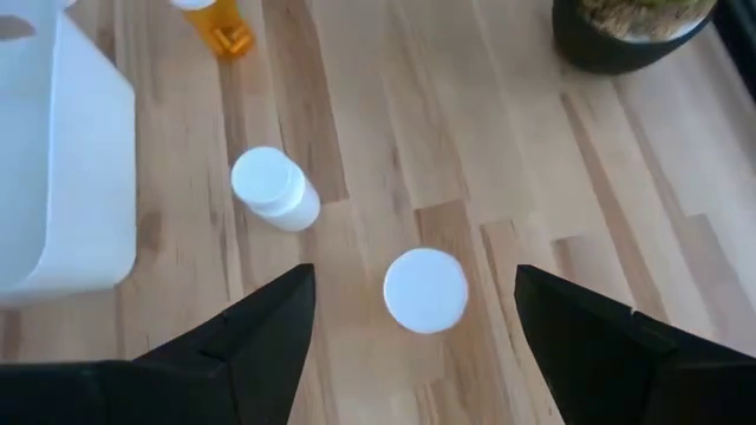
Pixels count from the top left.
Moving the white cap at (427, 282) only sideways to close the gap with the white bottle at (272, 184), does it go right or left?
left

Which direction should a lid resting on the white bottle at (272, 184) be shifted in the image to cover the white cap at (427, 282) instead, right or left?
right

